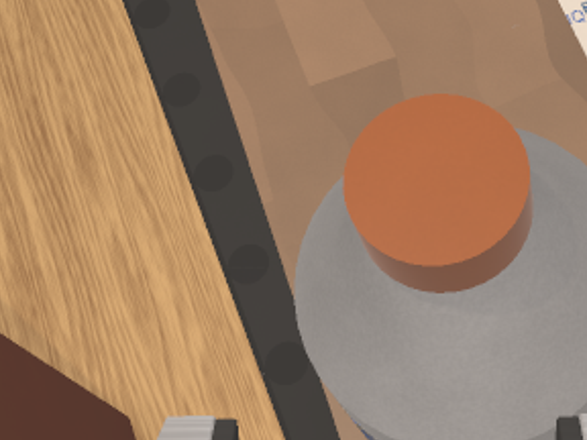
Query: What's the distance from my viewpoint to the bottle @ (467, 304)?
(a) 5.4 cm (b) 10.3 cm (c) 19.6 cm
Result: (c)
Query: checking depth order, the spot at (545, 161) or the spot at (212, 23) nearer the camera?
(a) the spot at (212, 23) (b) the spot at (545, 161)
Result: (b)
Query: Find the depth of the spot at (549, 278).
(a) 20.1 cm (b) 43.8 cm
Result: (a)
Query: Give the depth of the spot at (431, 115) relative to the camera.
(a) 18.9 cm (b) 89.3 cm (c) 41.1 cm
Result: (a)
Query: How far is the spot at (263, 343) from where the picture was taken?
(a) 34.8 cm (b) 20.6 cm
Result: (a)
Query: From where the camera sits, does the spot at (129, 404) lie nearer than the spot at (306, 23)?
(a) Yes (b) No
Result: (b)
